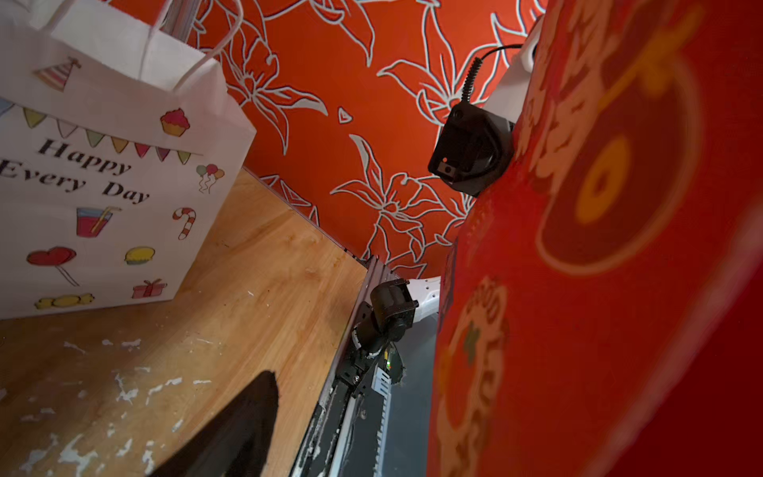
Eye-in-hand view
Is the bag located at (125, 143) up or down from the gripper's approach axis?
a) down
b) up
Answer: b)
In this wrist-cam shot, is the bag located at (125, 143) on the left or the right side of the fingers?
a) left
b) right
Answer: a)
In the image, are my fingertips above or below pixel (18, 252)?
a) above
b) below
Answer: b)
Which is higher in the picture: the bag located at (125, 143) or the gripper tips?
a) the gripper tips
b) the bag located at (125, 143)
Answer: b)
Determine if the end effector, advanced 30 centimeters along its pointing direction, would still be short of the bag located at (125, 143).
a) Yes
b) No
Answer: b)
